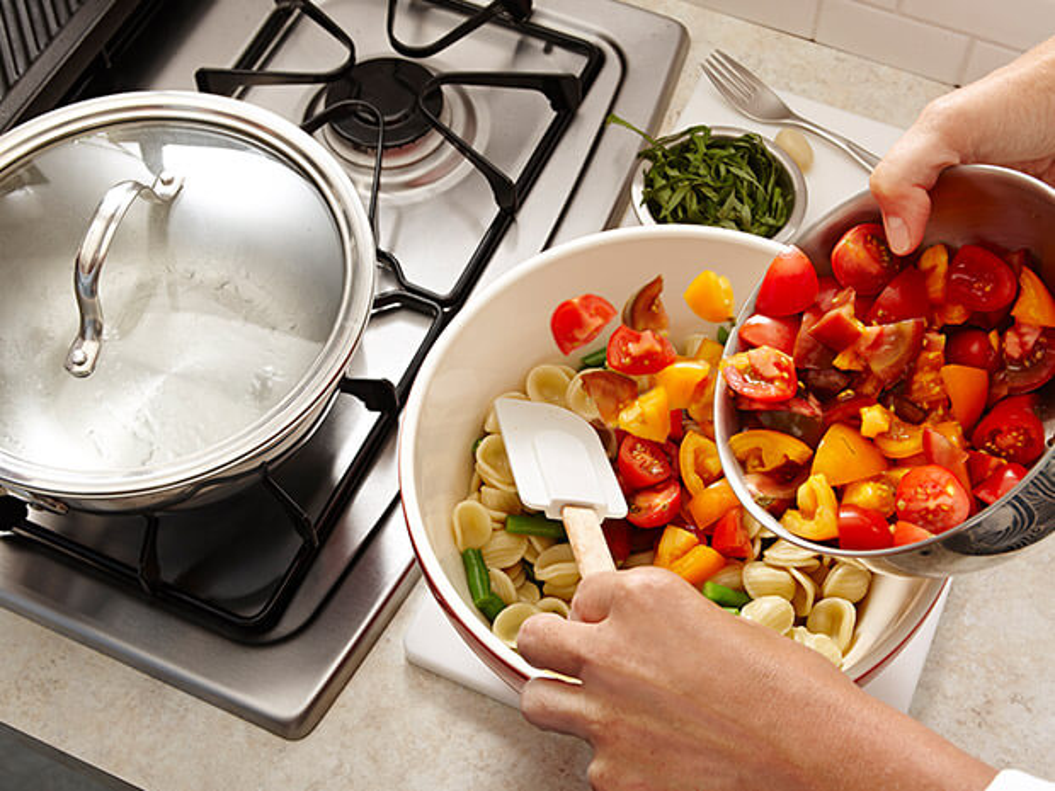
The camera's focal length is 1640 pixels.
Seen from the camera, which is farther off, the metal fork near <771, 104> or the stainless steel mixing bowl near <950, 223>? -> It would be the metal fork.
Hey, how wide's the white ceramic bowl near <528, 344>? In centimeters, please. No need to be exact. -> It's about 30cm across.
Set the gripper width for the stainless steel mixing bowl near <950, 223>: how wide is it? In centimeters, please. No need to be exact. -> Something like 19cm.
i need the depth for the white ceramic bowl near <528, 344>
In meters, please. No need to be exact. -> Approximately 0.90m.
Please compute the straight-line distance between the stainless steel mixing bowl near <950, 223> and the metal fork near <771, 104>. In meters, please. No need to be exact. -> Looks like 0.27m.
